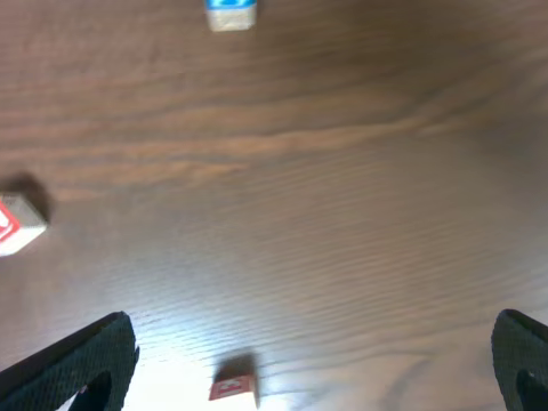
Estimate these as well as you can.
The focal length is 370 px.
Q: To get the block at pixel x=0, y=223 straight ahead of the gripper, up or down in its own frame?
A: down
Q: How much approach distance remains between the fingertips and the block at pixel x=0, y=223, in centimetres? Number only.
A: 13.1
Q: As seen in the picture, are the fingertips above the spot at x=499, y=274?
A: No.
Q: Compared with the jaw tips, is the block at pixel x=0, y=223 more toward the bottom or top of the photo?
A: Top.
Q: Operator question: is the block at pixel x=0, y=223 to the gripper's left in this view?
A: Yes.
